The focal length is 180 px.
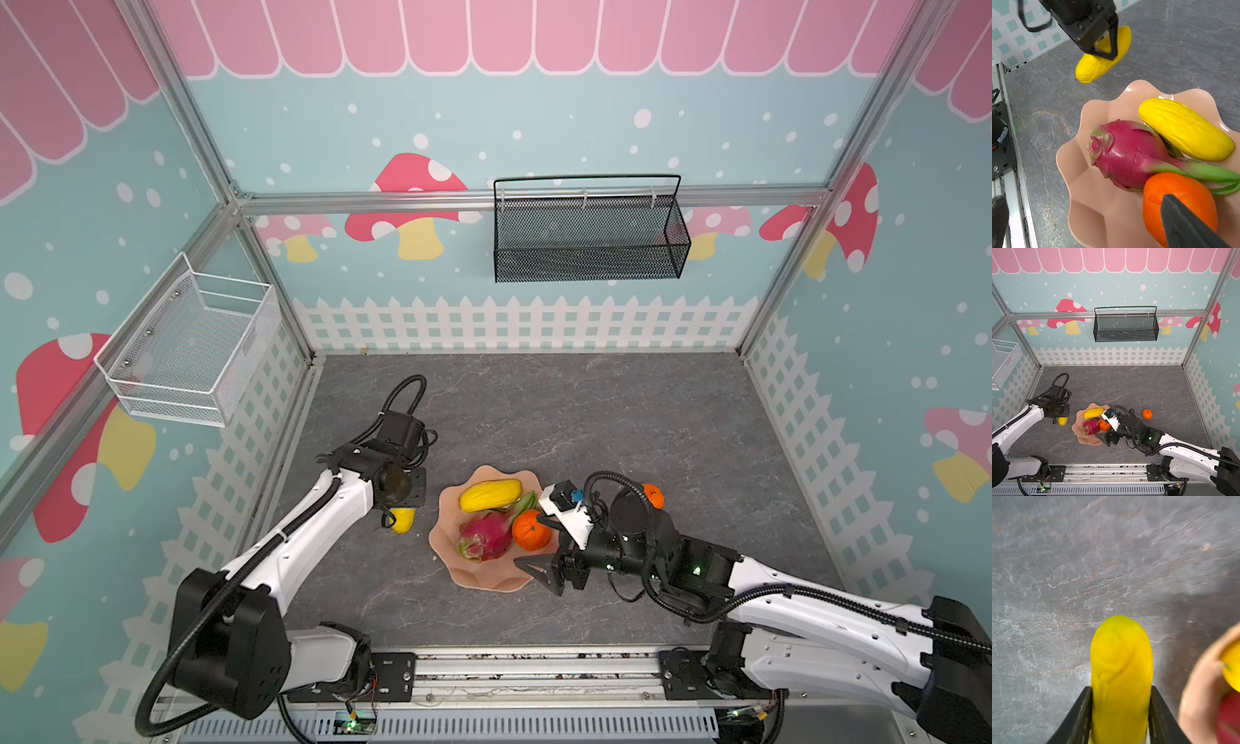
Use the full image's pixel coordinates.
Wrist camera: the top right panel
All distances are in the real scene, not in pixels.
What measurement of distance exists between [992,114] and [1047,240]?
0.245 metres

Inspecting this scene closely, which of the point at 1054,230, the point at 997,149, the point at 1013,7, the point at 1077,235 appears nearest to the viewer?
the point at 1077,235

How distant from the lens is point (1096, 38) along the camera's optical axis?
0.771ft

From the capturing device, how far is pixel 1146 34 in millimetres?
501

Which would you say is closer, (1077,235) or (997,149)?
(1077,235)

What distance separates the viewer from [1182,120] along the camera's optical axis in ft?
0.839

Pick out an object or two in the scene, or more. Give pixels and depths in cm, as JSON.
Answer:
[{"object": "peach-pink fruit bowl", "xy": [1099, 218], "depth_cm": 24.2}, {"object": "orange", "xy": [1195, 193], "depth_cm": 19.0}, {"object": "yellow ribbed fruit", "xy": [1186, 131], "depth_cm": 24.9}, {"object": "magenta dragon fruit", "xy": [1129, 153], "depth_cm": 22.7}]

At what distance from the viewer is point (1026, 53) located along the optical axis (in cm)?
57.7

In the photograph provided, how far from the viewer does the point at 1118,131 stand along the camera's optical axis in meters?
0.239

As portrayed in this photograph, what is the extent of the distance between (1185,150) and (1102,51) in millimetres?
180

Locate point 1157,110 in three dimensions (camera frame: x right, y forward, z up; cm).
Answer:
(5.8, 27.2, 2.0)

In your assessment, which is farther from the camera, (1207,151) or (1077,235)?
(1207,151)

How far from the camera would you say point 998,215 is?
84mm

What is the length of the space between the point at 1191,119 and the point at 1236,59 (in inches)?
9.53

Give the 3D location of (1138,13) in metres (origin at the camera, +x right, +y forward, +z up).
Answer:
(0.072, 0.566, 0.336)

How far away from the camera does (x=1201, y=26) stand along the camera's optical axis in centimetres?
48.1

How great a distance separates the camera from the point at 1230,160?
10.09 inches

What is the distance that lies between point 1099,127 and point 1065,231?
155 mm
